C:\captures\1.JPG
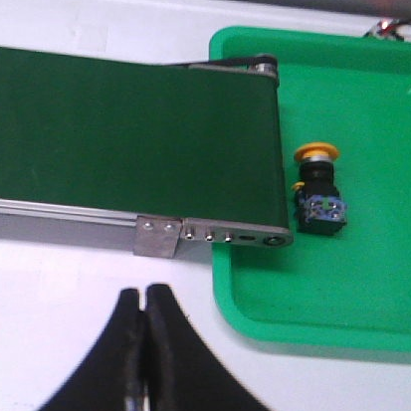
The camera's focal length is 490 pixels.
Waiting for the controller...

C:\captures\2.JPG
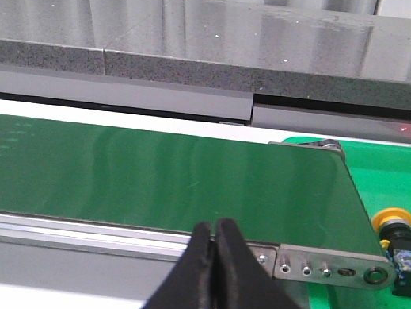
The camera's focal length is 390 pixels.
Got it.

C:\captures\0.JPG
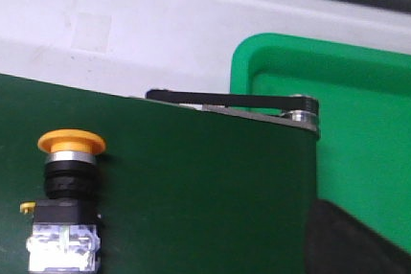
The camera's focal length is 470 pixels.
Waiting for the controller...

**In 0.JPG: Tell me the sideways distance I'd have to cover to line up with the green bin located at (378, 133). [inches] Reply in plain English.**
7.3 in to the right to line up with the green bin located at (378, 133).

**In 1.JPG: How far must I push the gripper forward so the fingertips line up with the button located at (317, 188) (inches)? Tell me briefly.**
Close to 11.4 in.

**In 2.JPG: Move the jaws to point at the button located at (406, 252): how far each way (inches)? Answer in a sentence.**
The offset is 6.3 in to the right and 5.1 in down.

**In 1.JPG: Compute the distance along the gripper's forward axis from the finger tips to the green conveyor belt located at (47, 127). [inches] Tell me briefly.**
10.7 in or so.

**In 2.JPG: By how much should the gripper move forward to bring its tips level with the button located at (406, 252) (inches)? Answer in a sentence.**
It's 7.1 in.

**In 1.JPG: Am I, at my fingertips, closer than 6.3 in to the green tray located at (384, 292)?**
No

